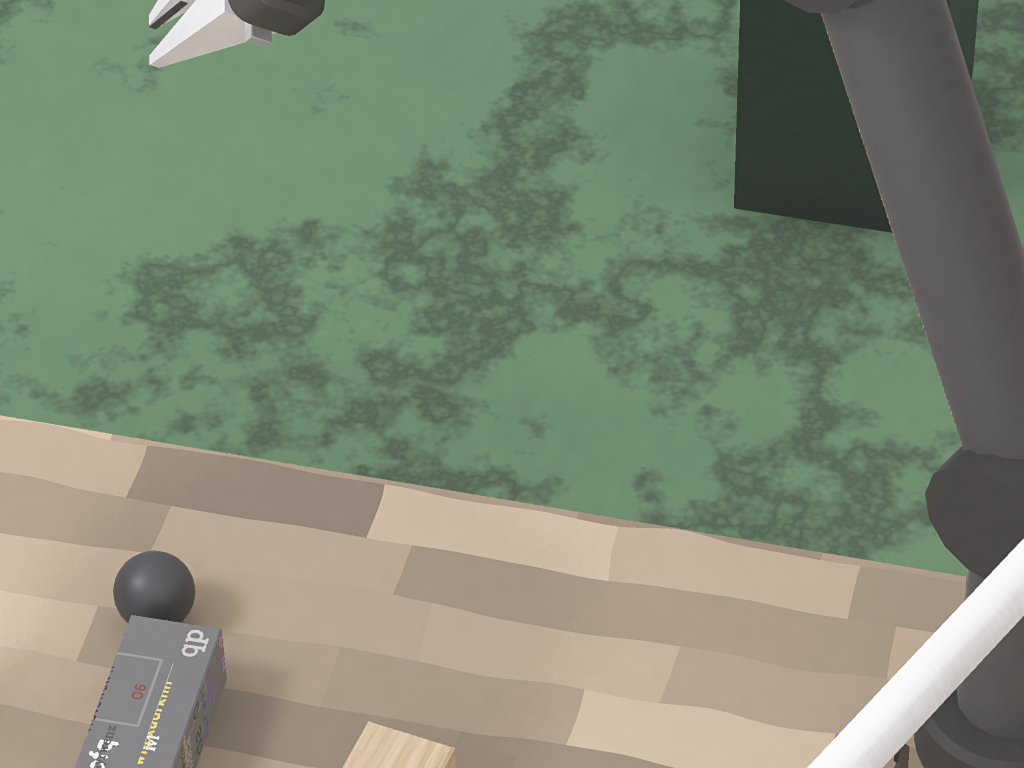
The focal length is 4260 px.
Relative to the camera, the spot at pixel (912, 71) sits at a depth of 1.76 m.
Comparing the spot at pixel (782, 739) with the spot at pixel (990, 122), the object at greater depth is the spot at pixel (990, 122).
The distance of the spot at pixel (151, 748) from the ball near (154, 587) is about 0.10 m.
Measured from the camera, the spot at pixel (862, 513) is 3.13 m away.
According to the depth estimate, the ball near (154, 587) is 2.05 m from the camera.
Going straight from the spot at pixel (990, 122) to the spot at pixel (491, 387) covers 0.50 m.
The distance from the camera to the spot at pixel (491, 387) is 3.23 m.
